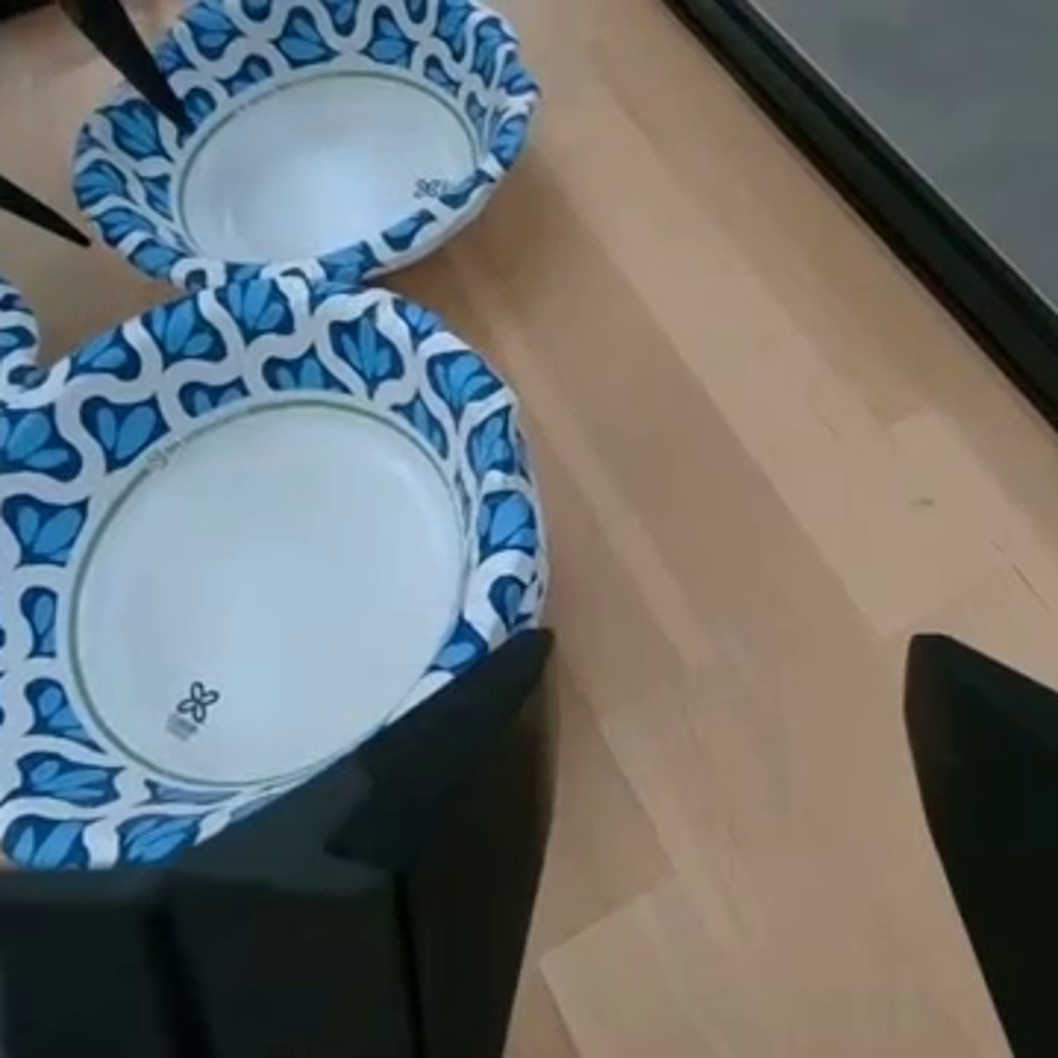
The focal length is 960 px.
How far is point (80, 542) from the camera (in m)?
0.293
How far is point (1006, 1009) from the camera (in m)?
0.086
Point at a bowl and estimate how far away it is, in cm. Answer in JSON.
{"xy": [357, 98], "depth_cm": 42.5}
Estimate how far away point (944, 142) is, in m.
1.721
